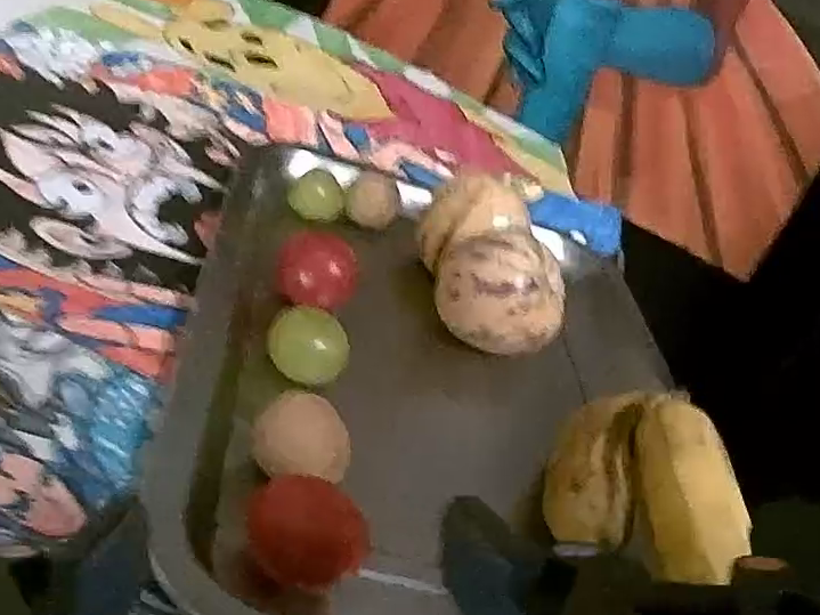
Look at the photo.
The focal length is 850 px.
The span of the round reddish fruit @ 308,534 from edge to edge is 3 cm.
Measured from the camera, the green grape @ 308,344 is 27 cm away.
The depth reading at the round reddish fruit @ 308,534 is 20 cm.
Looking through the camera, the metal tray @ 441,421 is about 29 cm away.
